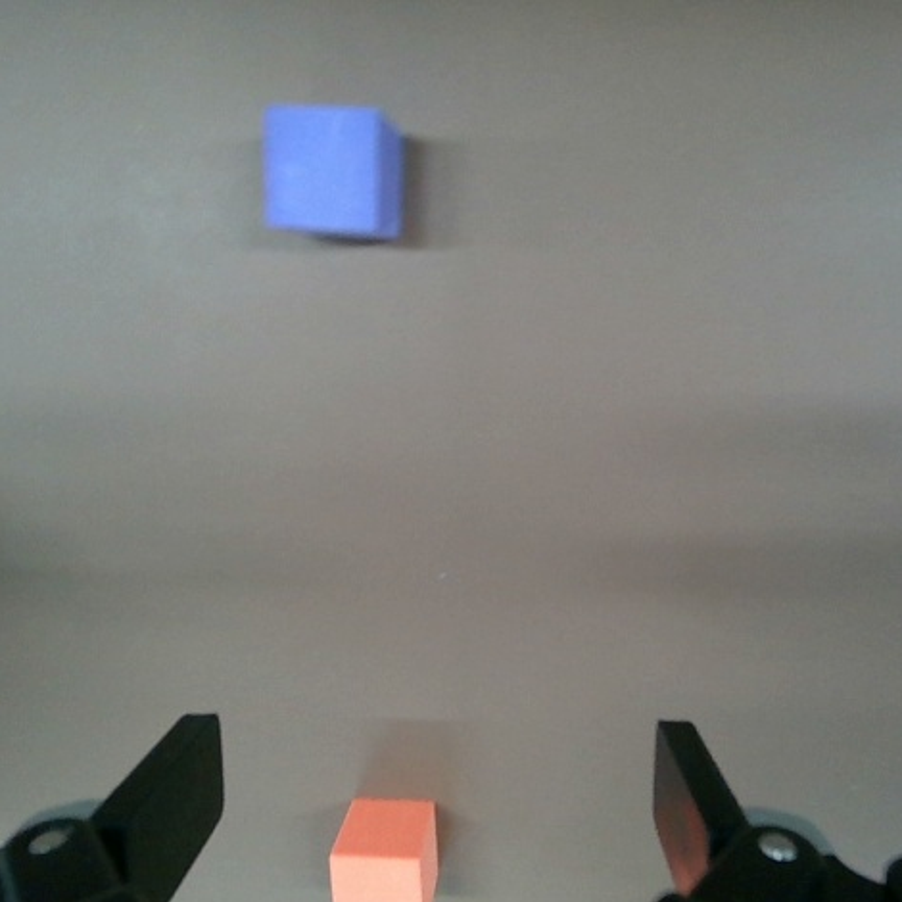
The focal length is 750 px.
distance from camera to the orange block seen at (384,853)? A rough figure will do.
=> Approx. 49 cm
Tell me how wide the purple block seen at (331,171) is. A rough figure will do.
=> Approx. 8 cm
